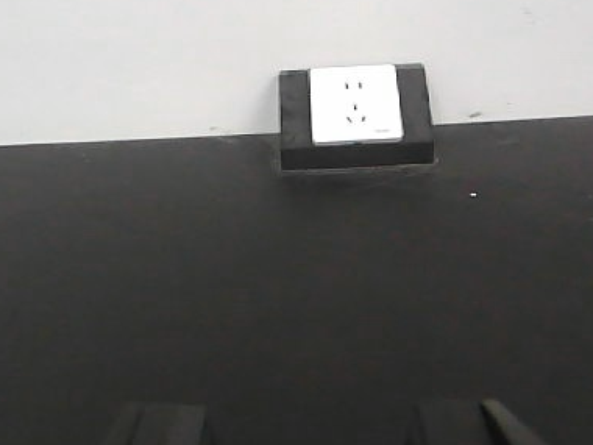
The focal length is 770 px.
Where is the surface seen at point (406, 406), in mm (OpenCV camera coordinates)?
(68, 114, 472)

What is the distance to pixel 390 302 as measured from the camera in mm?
563

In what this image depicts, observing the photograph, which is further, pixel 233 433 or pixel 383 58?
pixel 383 58

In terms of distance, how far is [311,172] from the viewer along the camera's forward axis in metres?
0.745

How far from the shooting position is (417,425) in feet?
0.346

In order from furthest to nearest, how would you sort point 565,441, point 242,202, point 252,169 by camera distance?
point 252,169 → point 242,202 → point 565,441

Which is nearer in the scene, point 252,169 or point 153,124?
point 252,169

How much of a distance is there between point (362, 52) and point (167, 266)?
0.313 meters

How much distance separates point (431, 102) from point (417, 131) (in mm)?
85

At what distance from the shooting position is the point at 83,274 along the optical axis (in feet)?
2.023

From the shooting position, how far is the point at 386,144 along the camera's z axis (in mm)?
735

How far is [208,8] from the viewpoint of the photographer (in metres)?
0.759

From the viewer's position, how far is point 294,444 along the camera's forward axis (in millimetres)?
452

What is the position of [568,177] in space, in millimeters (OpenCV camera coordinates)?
(250, -41, 708)

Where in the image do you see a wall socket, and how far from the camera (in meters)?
[355, 105], 0.755 meters

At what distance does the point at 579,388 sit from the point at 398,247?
19.3 cm

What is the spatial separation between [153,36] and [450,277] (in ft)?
1.281

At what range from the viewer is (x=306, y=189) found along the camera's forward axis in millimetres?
715
